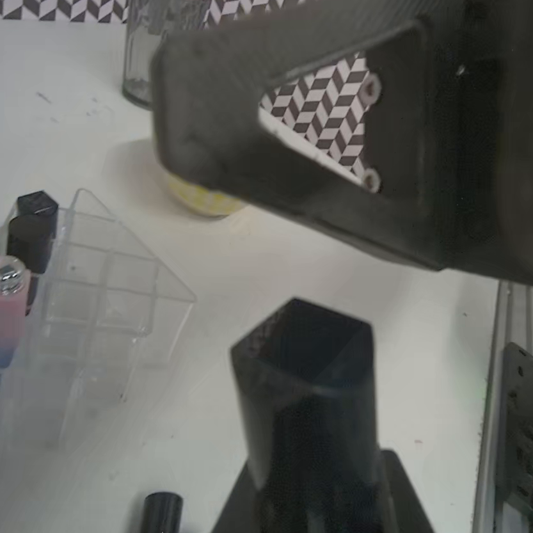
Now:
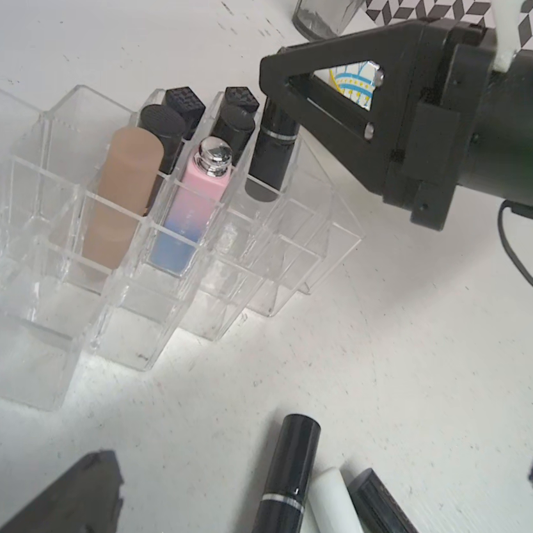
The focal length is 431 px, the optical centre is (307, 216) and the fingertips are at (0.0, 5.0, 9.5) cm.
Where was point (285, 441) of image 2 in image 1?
[145, 526]
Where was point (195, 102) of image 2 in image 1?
out of view
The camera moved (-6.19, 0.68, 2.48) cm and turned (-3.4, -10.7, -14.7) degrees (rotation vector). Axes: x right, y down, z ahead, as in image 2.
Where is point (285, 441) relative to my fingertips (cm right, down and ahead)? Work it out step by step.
In image 1: (145, 526)
Lens distortion: small
Without the rotation = (145, 526) rotated by (3.4, 10.7, 14.7) degrees = (173, 435)
Disparity in x = 173 − 285 = -112 px
Pixels from centre = 173 − 307 = -134 px
Depth = (focal length × move right − pixels from centre × move ahead) ÷ disparity = (431 × (-6.19) − (-134) × 2.48) ÷ (-112) = (-2667.89 − (-332.32)) ÷ (-112) = -2335.57 ÷ (-112) = 20.9 cm
Right of the camera ≈ -1.1 cm
Down from the camera ≈ 10.2 cm
From the fingertips = (right, down, depth) − fingertips = (-1.1, 10.2, 20.9) − (0.0, 5.0, 9.5) = (-1.1, 5.2, 11.4) cm
Is that point where the fingertips would close? no
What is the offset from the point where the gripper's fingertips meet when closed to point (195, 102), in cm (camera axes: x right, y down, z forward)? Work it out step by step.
In image 1: out of view, so can't triangulate
Estimated depth ≈ 21.9 cm
Right of the camera ≈ -5.7 cm
Down from the camera ≈ -5.5 cm
From the fingertips = (right, down, depth) − fingertips = (-5.7, -5.5, 21.9) − (0.0, 5.0, 9.5) = (-5.7, -10.5, 12.4) cm
Is that point where the fingertips would close? no
